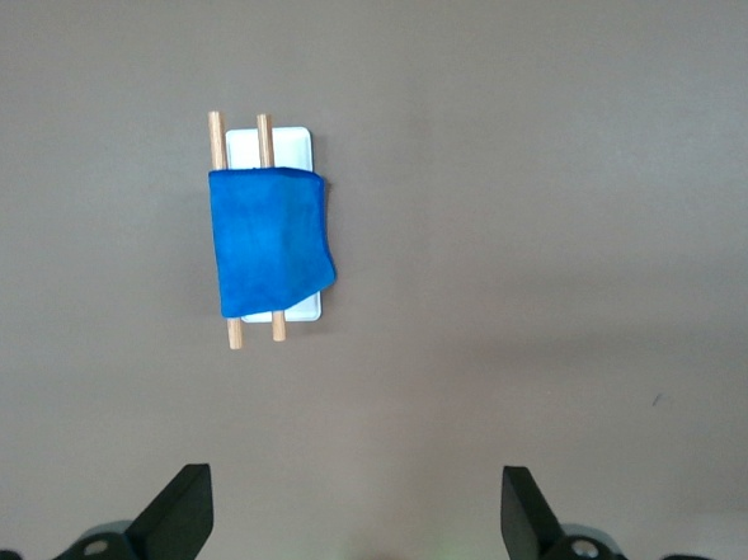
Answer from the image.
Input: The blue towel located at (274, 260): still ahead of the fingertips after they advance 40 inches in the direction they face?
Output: No.
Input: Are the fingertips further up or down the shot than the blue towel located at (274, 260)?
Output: The fingertips are further down in the shot.
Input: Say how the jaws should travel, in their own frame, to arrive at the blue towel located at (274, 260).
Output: It's 11.1 centimeters to the left, 8.3 centimeters up and 37.3 centimeters forward in the gripper's frame.
